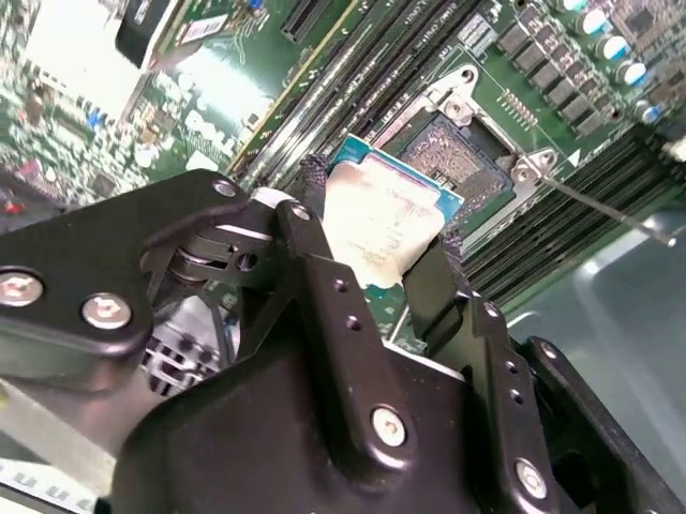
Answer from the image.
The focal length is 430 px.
Out of the cpu at [377, 241] and the thin locking lever at [600, 207], the one further from the camera is the thin locking lever.
The point at [513, 33] has a depth from the camera of 16.7 cm.
Seen from the camera, the point at [492, 127] lies at a depth of 18.8 cm.
Of the two, the point at [497, 293] and the point at [237, 266], the farther is the point at [497, 293].
